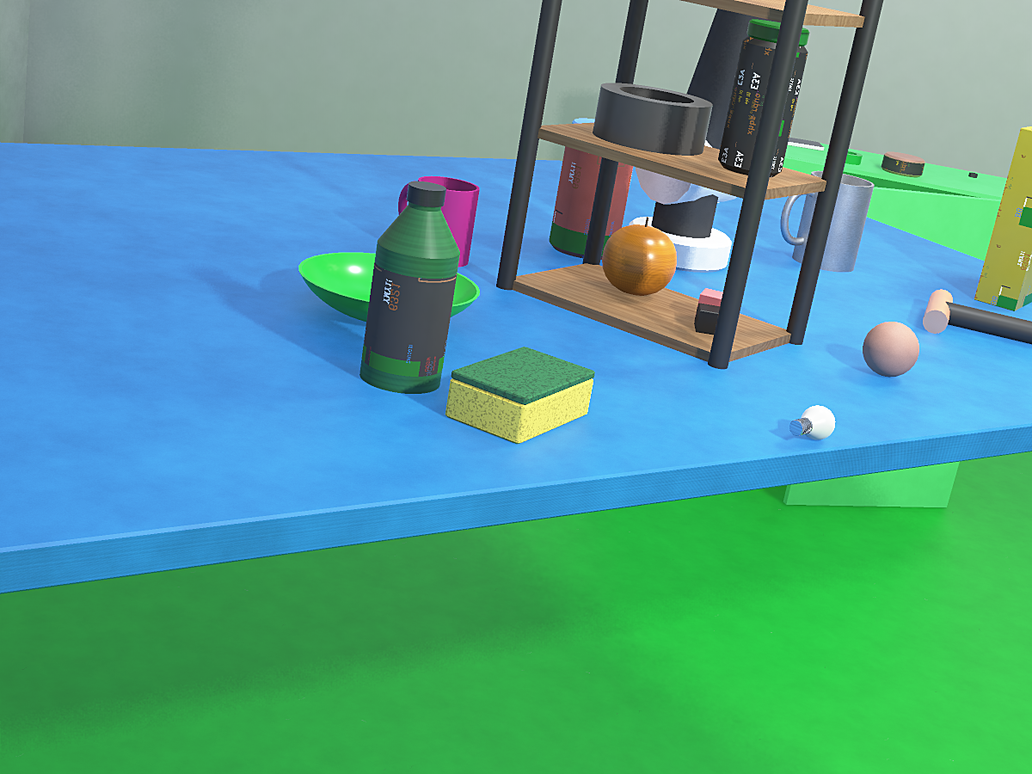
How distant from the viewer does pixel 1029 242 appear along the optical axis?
1.78m

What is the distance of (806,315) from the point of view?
1.50 meters

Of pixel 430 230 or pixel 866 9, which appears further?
pixel 866 9

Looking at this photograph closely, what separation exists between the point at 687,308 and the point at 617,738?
2.733 feet

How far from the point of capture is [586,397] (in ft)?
3.93

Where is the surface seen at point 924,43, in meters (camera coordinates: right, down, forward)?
(1.211, -1.019, 4.406)

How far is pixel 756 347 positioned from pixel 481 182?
67.3 centimetres

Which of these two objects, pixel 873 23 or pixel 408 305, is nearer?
pixel 408 305

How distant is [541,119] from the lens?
147.6 cm

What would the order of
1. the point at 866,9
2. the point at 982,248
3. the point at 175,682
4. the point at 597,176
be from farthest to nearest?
1. the point at 982,248
2. the point at 175,682
3. the point at 597,176
4. the point at 866,9

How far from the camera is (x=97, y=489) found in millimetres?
938

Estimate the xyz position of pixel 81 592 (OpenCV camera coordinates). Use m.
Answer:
(-0.665, 0.315, 2.273)

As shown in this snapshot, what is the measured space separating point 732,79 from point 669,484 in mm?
682

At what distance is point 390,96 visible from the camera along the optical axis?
186.54 inches

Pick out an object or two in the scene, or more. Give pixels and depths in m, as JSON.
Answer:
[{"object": "bottle", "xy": [411, 297], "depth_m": 1.164}, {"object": "bulb", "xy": [813, 423], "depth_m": 1.227}]

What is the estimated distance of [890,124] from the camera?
449.2cm

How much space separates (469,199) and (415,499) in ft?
2.03

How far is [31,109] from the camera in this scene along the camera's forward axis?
4.97m
